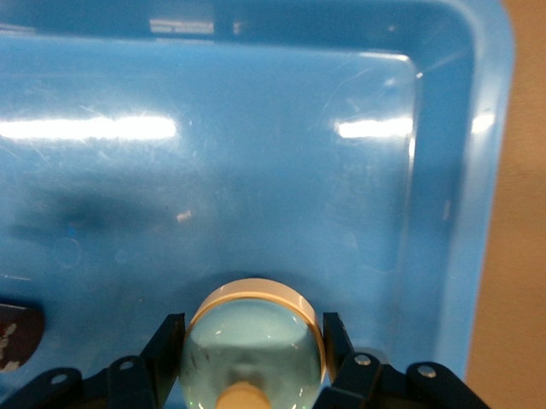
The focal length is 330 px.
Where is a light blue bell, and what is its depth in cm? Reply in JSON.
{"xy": [253, 349], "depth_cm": 12.4}
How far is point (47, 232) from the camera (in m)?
0.172
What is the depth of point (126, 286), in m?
0.175
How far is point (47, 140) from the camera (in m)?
0.165
